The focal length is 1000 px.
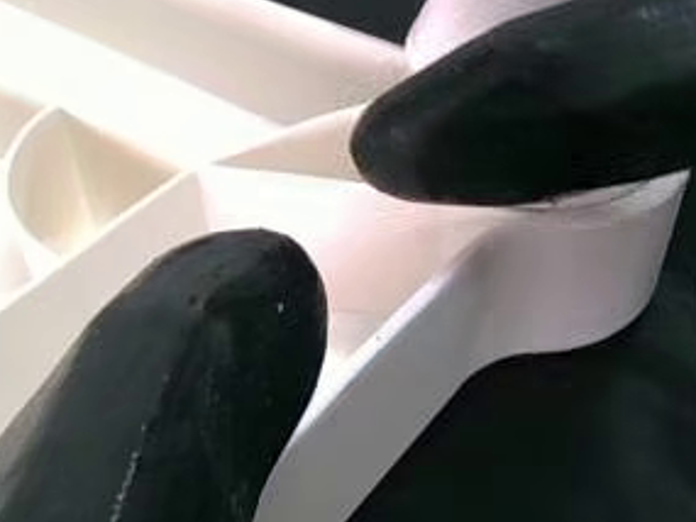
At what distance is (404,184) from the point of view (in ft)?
0.44

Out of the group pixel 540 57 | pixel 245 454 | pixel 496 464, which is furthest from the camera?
pixel 496 464

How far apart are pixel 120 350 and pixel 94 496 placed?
0.046 ft

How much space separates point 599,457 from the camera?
0.18 metres

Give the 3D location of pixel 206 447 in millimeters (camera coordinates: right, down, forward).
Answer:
(-10, 13, 70)

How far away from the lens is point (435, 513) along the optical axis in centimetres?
17.2

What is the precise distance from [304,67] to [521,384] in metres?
0.07

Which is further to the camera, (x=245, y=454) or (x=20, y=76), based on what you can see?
(x=20, y=76)

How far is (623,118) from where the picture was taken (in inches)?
4.52

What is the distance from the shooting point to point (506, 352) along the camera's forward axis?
183mm

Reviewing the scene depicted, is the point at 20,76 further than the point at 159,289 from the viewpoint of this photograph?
Yes

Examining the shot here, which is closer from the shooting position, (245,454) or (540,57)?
(245,454)

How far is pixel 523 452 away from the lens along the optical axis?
0.18 meters

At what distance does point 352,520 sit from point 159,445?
0.361ft

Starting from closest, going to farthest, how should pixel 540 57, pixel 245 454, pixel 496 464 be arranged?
pixel 245 454, pixel 540 57, pixel 496 464

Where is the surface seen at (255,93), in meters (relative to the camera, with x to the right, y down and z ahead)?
(-0.019, -0.034, 0.203)

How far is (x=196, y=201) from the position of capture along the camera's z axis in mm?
174

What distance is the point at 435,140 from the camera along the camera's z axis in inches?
4.95

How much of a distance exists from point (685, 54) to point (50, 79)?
154 mm

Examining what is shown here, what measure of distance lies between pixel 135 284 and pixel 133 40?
0.14m

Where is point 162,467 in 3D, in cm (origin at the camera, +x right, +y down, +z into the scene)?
(-1.2, 1.3, 6.5)

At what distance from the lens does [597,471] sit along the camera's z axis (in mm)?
175

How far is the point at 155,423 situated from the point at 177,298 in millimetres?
15
